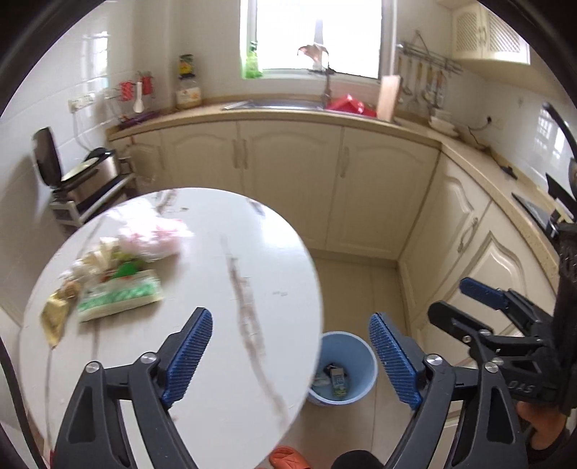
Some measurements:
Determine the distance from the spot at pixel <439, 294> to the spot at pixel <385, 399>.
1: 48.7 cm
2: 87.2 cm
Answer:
1
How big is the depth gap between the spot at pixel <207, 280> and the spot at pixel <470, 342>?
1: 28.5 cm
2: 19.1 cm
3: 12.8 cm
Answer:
2
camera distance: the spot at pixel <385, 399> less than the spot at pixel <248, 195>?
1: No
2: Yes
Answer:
2
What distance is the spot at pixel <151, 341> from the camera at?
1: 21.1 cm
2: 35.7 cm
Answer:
1
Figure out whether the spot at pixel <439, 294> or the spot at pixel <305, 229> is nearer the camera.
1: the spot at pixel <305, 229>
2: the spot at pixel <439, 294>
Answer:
2
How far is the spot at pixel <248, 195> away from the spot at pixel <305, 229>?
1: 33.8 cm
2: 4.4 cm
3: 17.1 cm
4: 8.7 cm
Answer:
1
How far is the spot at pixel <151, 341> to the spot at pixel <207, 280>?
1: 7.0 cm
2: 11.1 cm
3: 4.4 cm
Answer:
2
